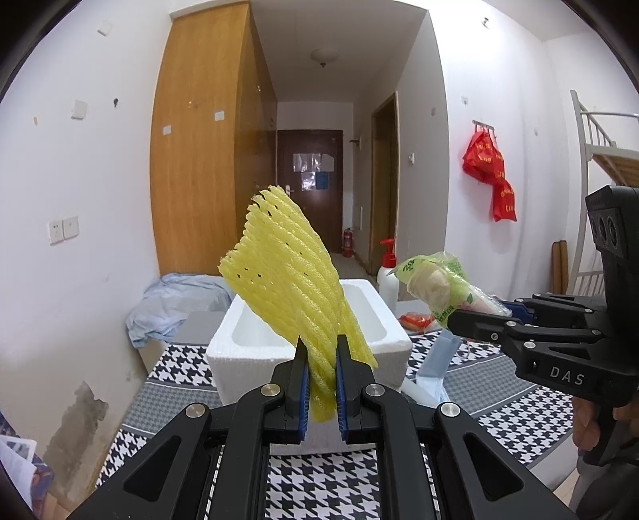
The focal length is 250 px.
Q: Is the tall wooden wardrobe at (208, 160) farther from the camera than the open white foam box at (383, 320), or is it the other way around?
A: the tall wooden wardrobe
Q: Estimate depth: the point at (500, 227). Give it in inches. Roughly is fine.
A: 55 in
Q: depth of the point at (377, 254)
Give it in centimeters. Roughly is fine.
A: 300 cm
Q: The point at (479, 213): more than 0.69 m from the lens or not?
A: yes
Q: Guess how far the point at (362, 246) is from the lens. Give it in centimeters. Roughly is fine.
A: 340 cm
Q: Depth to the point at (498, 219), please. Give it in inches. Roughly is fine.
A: 51 in
